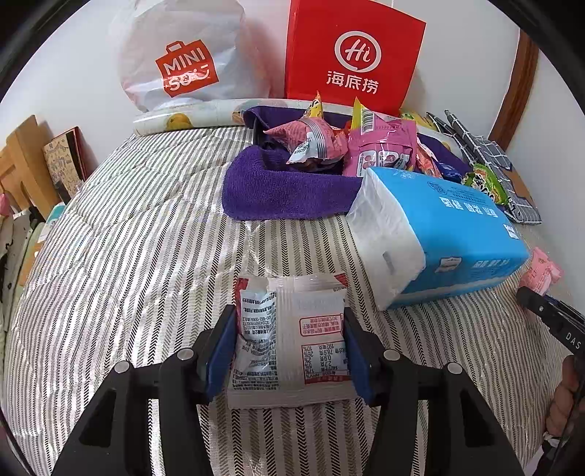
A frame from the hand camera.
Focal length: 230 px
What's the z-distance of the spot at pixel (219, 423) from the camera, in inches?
Approx. 3.3 in
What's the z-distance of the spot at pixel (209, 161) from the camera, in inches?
Approx. 9.1 in
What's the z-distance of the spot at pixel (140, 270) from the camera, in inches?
Approx. 5.3 in
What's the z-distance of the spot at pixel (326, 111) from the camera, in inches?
Approx. 11.4 in
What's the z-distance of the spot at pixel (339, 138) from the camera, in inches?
Approx. 7.5 in
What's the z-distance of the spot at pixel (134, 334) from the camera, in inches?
Approx. 4.2 in
